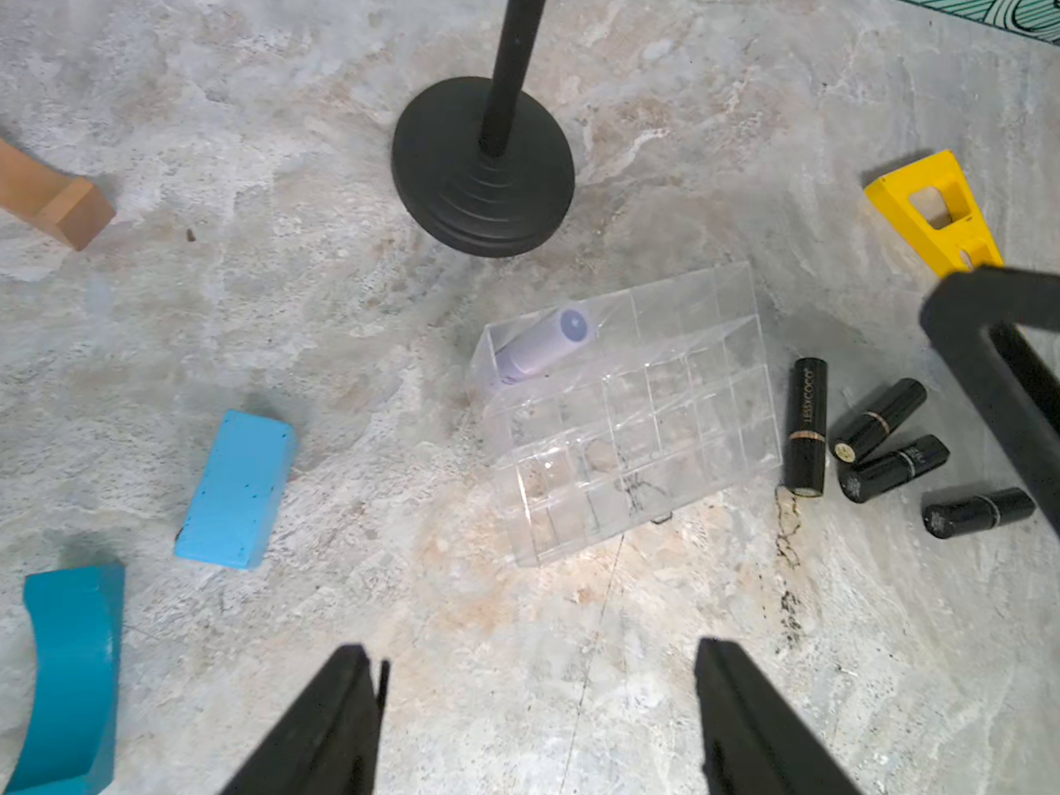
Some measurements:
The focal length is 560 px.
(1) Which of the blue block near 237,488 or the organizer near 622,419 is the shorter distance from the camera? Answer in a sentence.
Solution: Checking the blue block near 237,488 against the organizer near 622,419, the one with less depth is the blue block.
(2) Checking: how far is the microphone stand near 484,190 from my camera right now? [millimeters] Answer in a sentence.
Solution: Along the camera's viewing axis, the microphone stand near 484,190 is 323 millimeters out.
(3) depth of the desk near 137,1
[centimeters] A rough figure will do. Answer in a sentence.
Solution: The distance from the camera to the desk near 137,1 is 32 centimeters.
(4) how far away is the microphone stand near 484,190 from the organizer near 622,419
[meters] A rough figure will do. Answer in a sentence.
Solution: A straight line from the organizer near 622,419 to the microphone stand near 484,190 would be 0.15 meters long.
